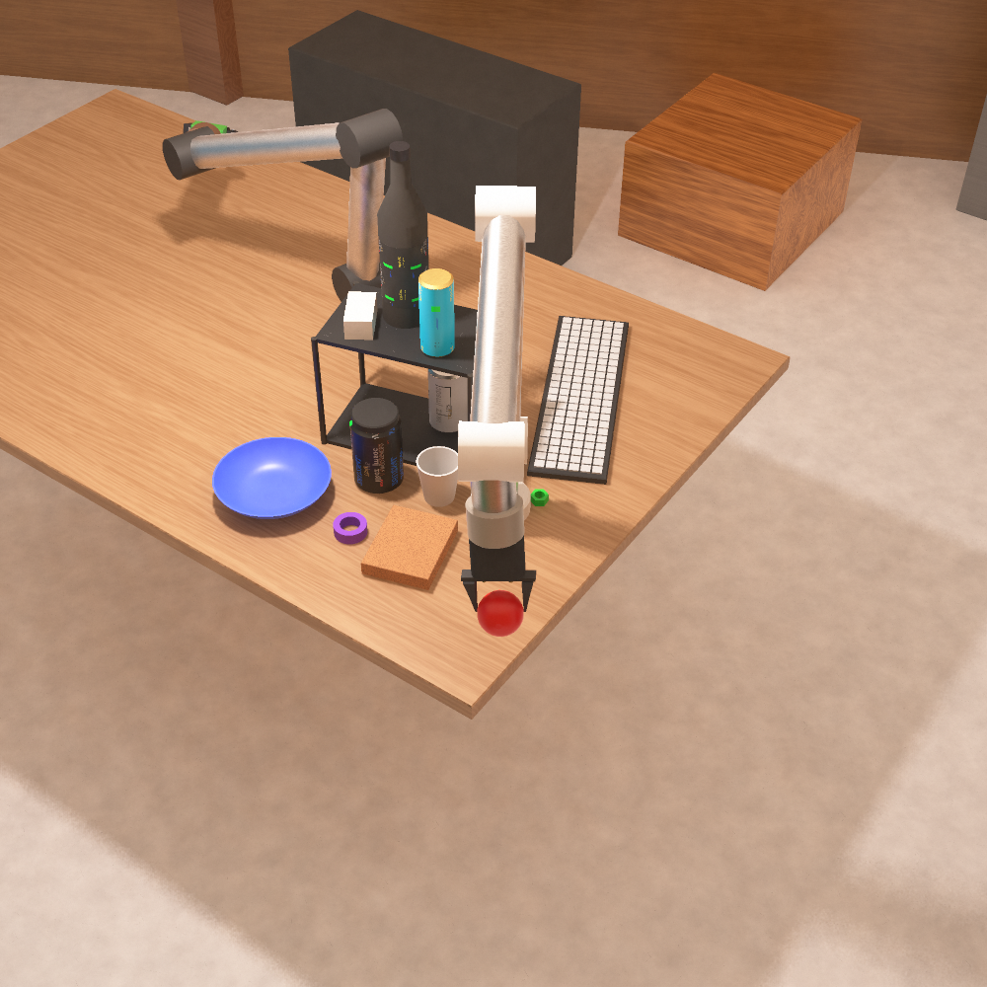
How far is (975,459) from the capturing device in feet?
11.533

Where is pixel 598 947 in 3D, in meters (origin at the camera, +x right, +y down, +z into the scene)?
(0.189, 0.815, 2.542)

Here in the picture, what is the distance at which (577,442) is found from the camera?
92.48 inches

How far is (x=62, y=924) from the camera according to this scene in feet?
8.419

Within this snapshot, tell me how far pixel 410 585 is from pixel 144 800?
0.958 m

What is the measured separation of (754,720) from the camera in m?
2.918

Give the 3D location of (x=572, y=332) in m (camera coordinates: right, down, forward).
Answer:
(0.144, -0.293, 2.572)

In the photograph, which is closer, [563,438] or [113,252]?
[563,438]

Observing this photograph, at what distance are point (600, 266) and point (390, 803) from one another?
1.925 metres

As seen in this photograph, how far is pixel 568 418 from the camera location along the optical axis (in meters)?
2.393

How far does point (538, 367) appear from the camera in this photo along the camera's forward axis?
2.523m

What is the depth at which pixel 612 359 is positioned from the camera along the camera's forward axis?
8.255 ft

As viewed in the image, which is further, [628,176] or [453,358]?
[628,176]

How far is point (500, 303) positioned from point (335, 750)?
136.5 centimetres

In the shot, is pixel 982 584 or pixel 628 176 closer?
pixel 982 584

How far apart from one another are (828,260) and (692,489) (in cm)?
111.1

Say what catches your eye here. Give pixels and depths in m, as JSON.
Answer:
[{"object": "can", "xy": [447, 401], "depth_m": 2.326}, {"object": "keyboard", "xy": [579, 401], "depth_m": 2.433}]

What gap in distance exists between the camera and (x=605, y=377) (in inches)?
97.68
